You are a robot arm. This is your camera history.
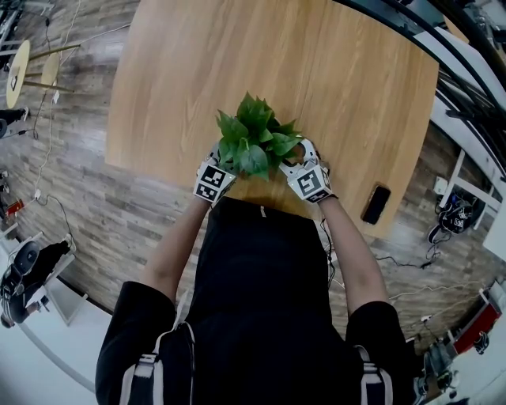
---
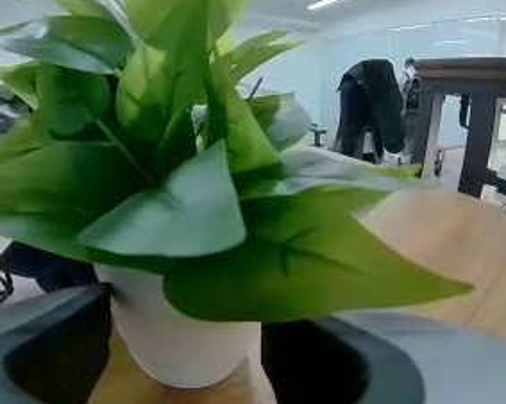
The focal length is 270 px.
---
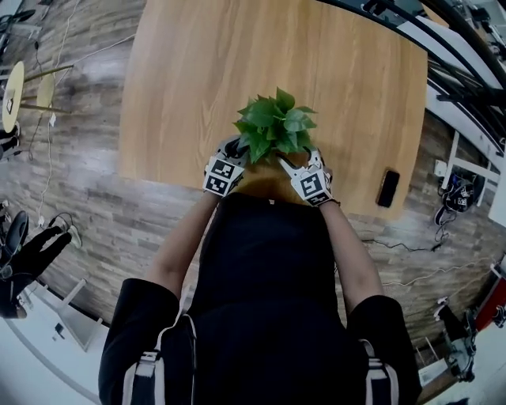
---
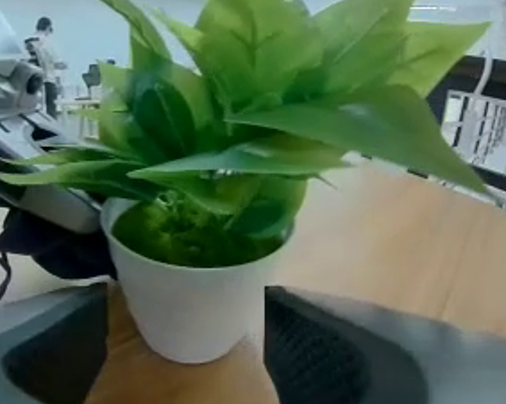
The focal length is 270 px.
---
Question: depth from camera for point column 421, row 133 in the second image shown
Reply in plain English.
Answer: Maybe 0.67 m.

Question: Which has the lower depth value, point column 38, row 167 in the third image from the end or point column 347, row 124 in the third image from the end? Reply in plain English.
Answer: I'd say point column 38, row 167 in the third image from the end.

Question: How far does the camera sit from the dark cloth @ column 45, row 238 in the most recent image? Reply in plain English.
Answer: I'd say 0.14 m.

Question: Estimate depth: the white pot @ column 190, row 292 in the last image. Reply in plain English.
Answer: Around 0.13 m.

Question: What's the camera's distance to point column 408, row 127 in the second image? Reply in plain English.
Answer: That's 2.03 m.

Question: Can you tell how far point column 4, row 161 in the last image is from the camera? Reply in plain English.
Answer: 0.11 m.

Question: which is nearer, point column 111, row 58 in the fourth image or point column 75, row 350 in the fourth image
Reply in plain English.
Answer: Point column 75, row 350 in the fourth image is closest.

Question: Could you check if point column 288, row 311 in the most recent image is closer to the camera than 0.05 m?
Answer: No

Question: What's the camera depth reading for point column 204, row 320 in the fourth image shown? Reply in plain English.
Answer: Approximately 0.14 m.

